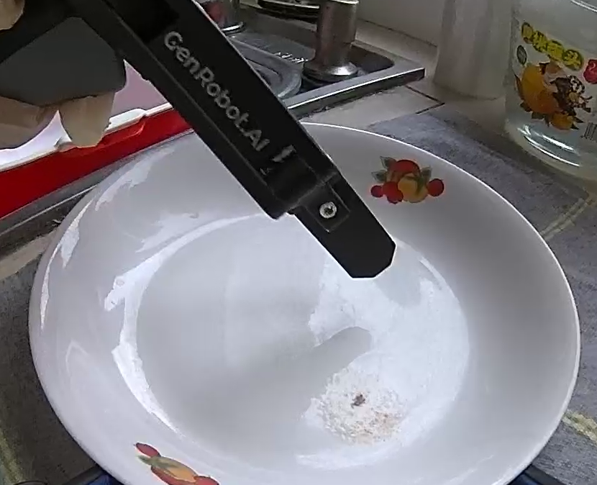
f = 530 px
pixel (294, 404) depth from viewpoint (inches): 6
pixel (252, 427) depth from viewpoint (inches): 6
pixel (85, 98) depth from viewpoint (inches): 7
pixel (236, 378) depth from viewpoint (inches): 6
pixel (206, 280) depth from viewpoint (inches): 7
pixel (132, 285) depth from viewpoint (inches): 7
